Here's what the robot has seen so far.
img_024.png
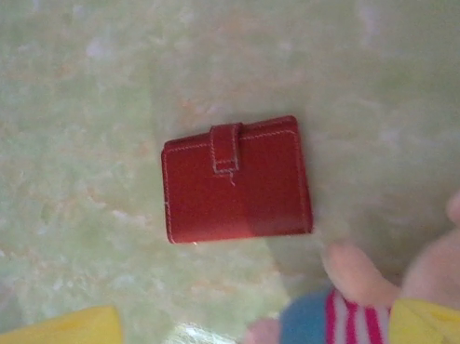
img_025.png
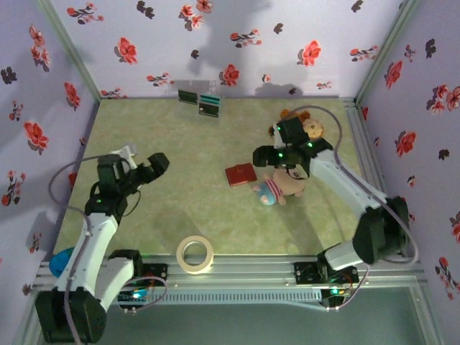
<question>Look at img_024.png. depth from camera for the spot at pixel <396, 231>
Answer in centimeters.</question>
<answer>Approximately 22.0 cm.</answer>
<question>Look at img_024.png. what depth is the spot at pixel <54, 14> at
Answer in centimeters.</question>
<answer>Approximately 35.3 cm.</answer>
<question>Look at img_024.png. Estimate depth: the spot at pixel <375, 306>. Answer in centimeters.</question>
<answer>Approximately 17.1 cm.</answer>
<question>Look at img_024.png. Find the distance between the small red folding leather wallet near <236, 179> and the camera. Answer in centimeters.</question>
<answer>Approximately 24.4 cm.</answer>
